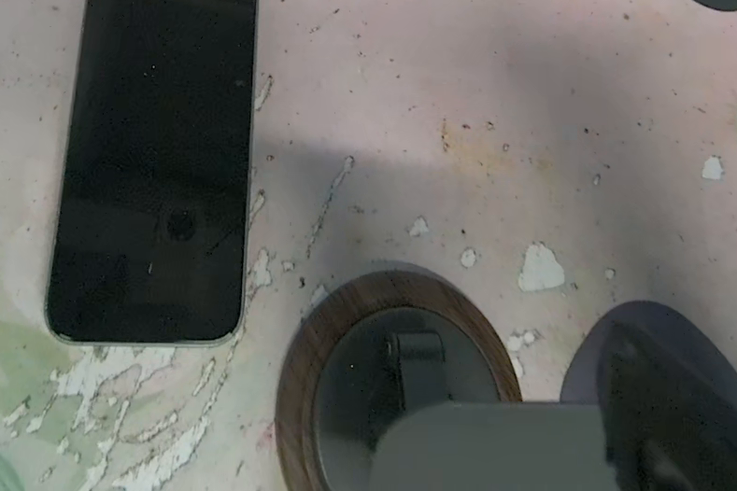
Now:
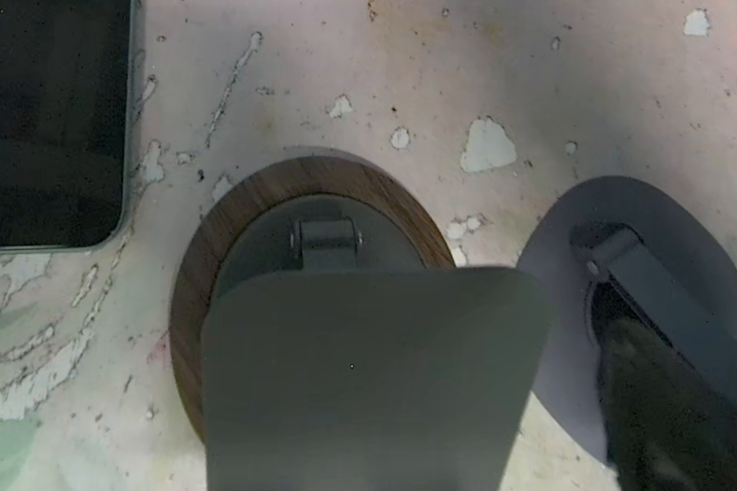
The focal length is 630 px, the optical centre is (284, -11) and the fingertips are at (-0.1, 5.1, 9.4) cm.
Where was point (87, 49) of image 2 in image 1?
[209, 164]
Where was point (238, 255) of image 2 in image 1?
[339, 358]
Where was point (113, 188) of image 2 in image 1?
[234, 290]
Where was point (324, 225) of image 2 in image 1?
[416, 337]
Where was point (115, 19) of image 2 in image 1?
[233, 138]
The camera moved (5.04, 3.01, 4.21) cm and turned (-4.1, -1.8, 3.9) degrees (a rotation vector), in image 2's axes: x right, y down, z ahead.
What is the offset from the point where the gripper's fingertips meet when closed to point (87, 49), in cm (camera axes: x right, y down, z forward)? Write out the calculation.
Same point in image 1: (209, 164)
Lens distortion: small
Without the rotation = (209, 164) rotated by (4.1, 1.8, -3.9) degrees = (240, 120)
Disparity in x = 240 - 87 = 153 px
Pixels from centre = 240 - 284 = -44 px
Depth = (focal length * move right - pixels from centre * move ahead) / disparity = (630 * 5.04 - (-44) * 4.21) / 153 = (3175.2 - (-185.24)) / 153 = 3360.44 / 153 = 22.0 cm
Right of the camera = (x - centre x) * depth / focal length = (87 - 284) * 22.0 / 630 = -6.9 cm
Down from the camera = (y - centre y) * depth / focal length = (49 - (-11)) * 22.0 / 630 = 2.1 cm
Offset = (right, down, depth) - fingertips = (-6.9, 2.1, 22.0) - (-0.1, 5.1, 9.4) = (-6.8, -3.0, 12.6) cm
Would closing now pinch that exact spot? no
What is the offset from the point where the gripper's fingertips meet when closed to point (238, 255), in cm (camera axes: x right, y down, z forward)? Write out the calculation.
Same point in image 1: (339, 358)
Lens distortion: small
Without the rotation = (339, 358) rotated by (4.1, 1.8, -3.9) degrees = (379, 296)
Disparity in x = 379 - 238 = 141 px
Pixels from centre = 379 - 284 = 95 px
Depth = (focal length * move right - pixels from centre * move ahead) / disparity = (630 * 5.04 - 95 * 4.21) / 141 = (3175.2 - 399.95) / 141 = 2775.25 / 141 = 19.7 cm
Right of the camera ≈ -1.4 cm
Down from the camera ≈ 7.7 cm
Offset = (right, down, depth) - fingertips = (-1.4, 7.7, 19.7) - (-0.1, 5.1, 9.4) = (-1.3, 2.6, 10.3) cm
Would closing now pinch that exact spot? no
